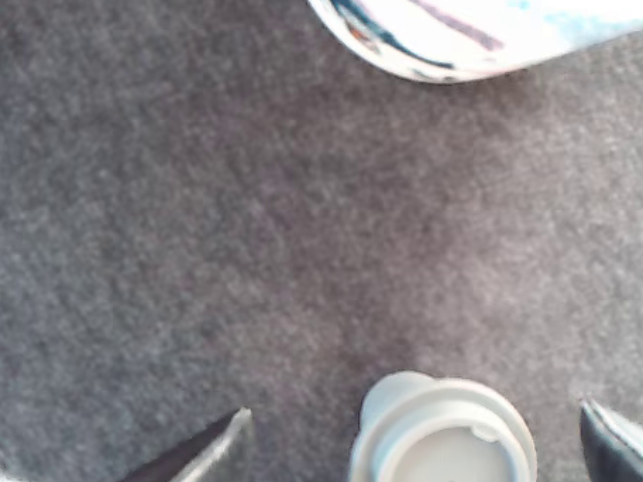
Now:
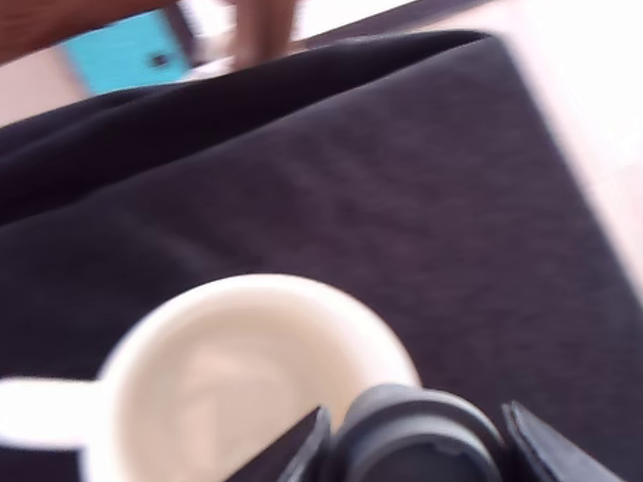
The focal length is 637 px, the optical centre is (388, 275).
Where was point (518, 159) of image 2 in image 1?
out of view
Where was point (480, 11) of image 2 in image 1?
out of view
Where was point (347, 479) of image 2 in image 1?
moved
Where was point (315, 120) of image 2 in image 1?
out of view
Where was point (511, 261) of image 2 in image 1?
out of view
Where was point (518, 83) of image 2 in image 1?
out of view
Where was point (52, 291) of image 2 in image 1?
out of view
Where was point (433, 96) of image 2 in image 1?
out of view
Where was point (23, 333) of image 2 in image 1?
out of view
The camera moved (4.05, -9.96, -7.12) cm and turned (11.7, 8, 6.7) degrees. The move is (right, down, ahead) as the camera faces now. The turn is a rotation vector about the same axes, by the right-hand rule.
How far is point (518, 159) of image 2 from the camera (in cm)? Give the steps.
In image 1: out of view, so can't triangulate
Depth by eye: about 28.0 cm
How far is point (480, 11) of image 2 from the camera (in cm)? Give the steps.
In image 1: out of view, so can't triangulate
Depth by eye: about 114.2 cm
